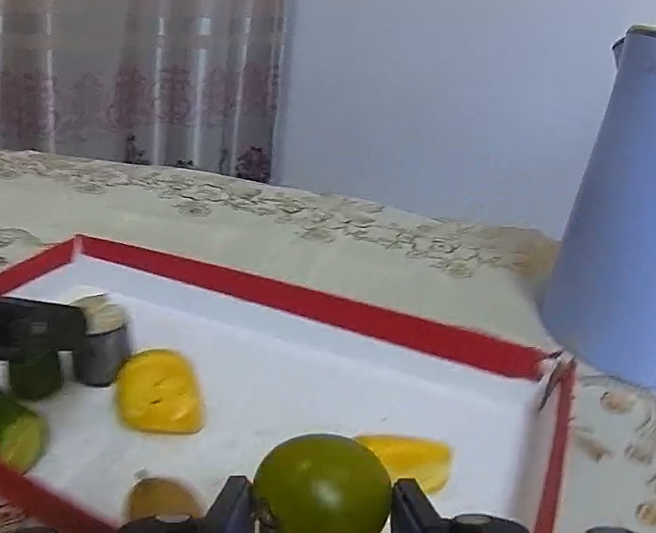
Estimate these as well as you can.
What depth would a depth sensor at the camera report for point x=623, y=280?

~0.371 meters

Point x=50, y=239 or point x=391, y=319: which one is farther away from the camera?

Point x=50, y=239

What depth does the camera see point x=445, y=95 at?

~1.138 meters

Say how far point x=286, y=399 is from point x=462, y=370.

~0.096 meters

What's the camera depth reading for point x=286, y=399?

~0.308 meters

